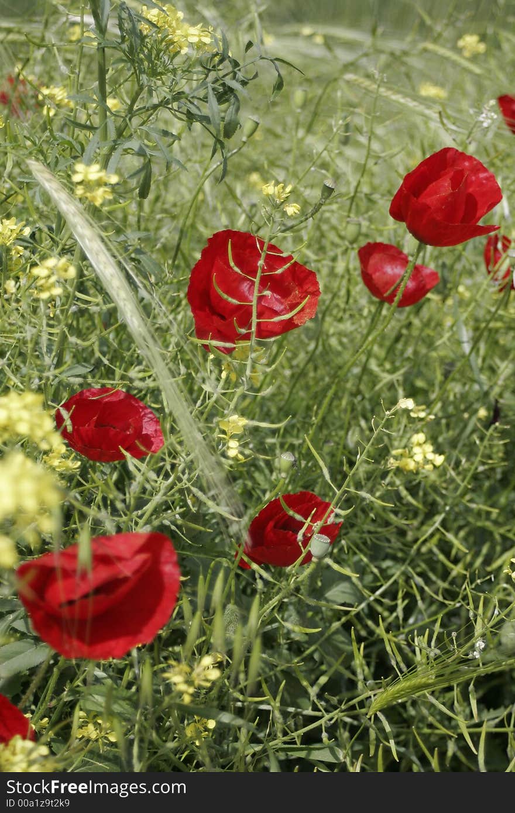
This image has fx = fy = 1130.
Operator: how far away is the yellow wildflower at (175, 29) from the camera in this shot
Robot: 24.4 in
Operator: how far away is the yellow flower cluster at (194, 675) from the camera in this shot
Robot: 21.0 in
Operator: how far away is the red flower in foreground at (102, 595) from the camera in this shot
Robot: 19.0 in
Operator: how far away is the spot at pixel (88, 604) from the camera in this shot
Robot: 19.0 in
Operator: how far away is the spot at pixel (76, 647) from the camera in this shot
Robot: 18.9 in
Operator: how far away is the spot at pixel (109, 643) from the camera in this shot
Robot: 19.0 in
